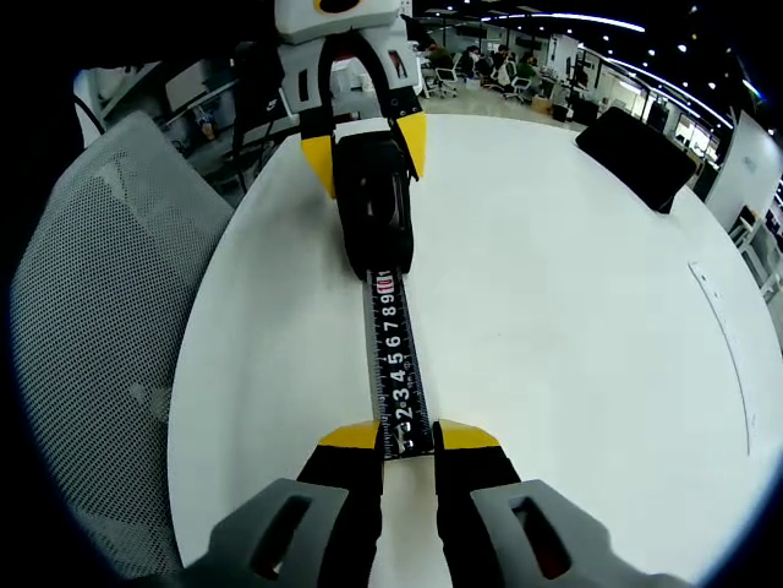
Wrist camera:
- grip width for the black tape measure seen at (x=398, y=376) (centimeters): 2.2
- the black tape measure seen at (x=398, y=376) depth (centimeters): 12.7
